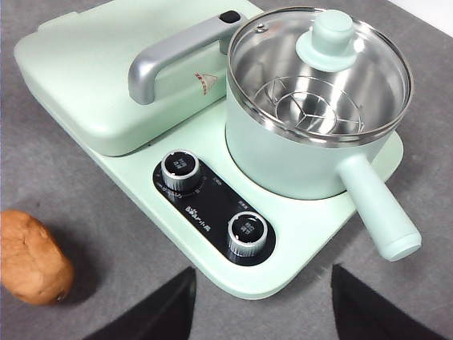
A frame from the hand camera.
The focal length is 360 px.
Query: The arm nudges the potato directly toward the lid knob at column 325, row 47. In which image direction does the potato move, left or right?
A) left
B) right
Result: B)
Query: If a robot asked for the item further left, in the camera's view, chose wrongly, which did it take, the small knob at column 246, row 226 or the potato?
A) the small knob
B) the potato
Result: A)
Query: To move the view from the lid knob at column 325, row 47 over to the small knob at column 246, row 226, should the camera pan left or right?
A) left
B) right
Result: A)
